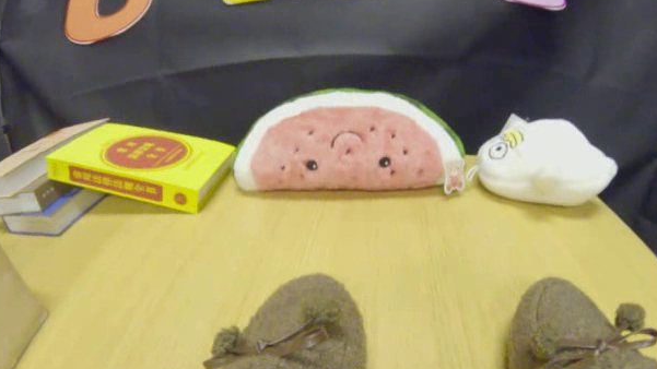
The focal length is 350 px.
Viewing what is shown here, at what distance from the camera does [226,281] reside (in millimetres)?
300

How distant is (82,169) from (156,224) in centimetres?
16.0

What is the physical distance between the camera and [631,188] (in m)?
0.682

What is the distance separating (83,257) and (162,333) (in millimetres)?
202

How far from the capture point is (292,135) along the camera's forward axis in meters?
0.447

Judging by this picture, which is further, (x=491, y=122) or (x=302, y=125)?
(x=491, y=122)

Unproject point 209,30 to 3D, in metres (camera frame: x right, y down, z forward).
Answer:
(-0.270, -0.412, 0.685)

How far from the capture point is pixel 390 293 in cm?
28.2

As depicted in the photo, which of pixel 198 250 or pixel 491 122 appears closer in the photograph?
pixel 198 250

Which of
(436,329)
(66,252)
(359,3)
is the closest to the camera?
(436,329)

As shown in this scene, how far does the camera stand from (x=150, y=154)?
1.608ft

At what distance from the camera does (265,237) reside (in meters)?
0.379

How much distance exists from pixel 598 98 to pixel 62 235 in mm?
1097

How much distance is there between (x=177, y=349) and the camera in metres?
0.214

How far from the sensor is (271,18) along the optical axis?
0.670 m

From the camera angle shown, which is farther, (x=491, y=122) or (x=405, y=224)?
(x=491, y=122)

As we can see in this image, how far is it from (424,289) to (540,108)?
0.643 meters

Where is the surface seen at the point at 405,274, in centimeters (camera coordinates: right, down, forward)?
(7.1, 9.5, 31.1)

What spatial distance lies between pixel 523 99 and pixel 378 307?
26.22 inches

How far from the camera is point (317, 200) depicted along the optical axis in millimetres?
480

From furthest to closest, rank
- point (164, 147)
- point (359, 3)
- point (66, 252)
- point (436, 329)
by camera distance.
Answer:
point (359, 3), point (164, 147), point (66, 252), point (436, 329)

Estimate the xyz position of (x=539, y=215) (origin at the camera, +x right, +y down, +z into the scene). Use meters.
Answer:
(0.303, 0.039, 0.444)

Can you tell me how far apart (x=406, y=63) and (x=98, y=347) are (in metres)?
0.730
